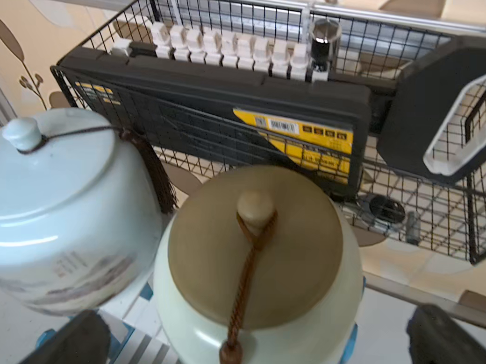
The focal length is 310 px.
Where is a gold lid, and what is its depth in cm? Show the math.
Location: (296, 269)
Edges: (168, 247), (341, 247)
Size in pixels = 341 - 168 = 173 px
Physical size ≈ 9.7 cm
Distance from the camera = focal length × physical size / size in pixels = 310 × 9.7 / 173 = 17.4 cm
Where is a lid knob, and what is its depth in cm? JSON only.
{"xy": [22, 133], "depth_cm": 19.6}
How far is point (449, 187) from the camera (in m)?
0.28
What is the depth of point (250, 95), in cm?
20.5
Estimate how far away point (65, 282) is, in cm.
20.7
